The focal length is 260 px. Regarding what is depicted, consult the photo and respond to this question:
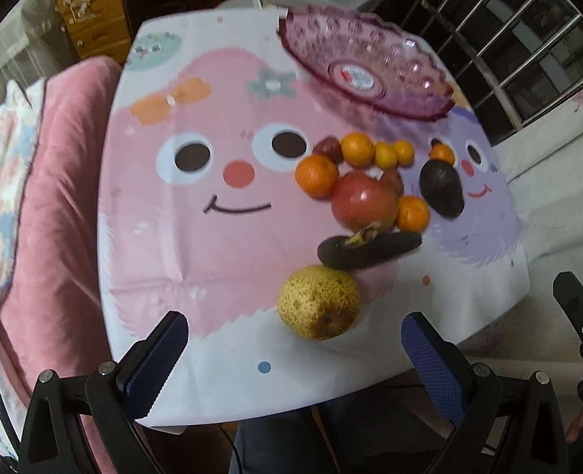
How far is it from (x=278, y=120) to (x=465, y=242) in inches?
12.17

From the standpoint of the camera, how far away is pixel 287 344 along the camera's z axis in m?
0.237

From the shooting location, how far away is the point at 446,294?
0.285m

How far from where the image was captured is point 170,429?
193mm

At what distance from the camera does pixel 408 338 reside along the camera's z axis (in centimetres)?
10.2

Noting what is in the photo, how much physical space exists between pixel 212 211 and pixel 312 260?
114 millimetres

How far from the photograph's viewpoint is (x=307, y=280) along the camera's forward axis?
20.5 cm

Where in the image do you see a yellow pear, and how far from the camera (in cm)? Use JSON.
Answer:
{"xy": [318, 301], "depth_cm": 19.4}

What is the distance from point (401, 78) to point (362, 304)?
0.371 metres

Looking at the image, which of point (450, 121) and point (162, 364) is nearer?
point (162, 364)

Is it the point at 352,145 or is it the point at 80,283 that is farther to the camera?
the point at 80,283

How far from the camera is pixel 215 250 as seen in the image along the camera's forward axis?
0.804 feet

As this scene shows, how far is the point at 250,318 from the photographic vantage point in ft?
0.776

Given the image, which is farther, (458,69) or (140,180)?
(458,69)

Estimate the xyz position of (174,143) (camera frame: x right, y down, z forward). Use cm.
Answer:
(-13.7, -11.0, 26.2)

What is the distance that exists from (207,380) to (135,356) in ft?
0.574

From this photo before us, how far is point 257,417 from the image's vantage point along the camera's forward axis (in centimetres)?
21.3

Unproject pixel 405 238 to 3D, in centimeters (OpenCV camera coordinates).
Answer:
(12.0, 0.1, 25.1)
